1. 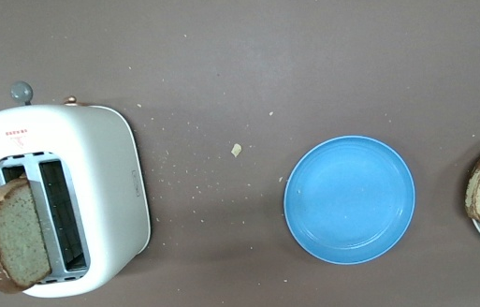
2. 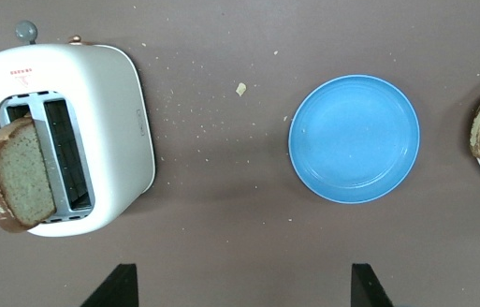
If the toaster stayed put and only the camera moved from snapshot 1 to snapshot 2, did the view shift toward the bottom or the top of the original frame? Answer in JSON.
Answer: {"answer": "the bottom"}
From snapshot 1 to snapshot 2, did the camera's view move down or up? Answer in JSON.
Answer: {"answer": "down"}
